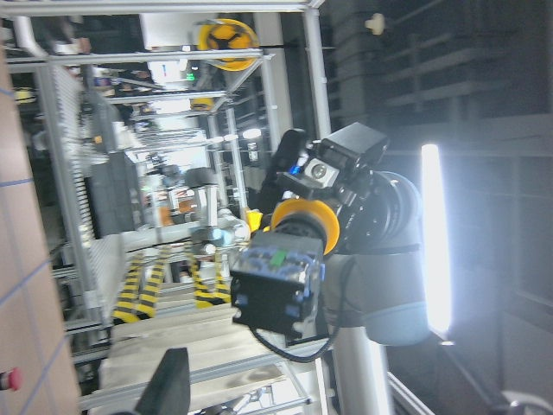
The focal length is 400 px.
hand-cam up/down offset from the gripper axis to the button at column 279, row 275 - up 1 centimetre
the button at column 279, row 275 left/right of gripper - left
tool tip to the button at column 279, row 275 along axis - 7 centimetres
